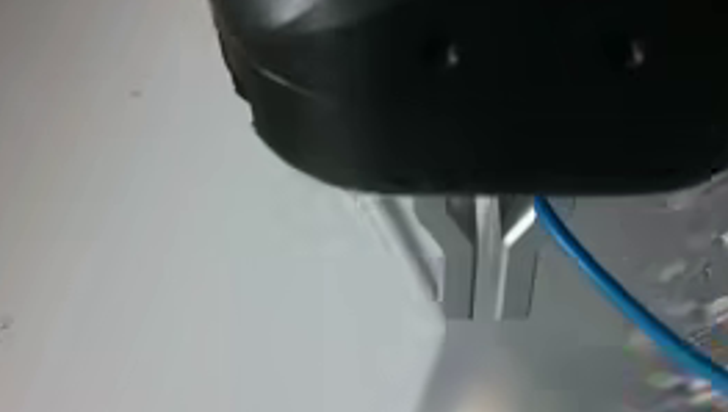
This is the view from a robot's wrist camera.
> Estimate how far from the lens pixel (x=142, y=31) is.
13.0 in
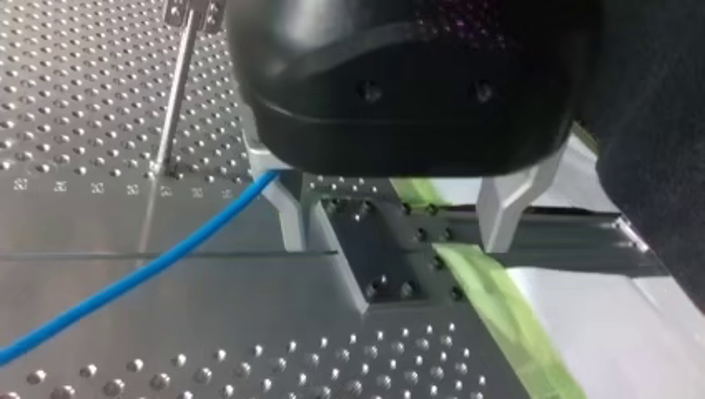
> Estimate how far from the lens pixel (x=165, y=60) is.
17.6 in
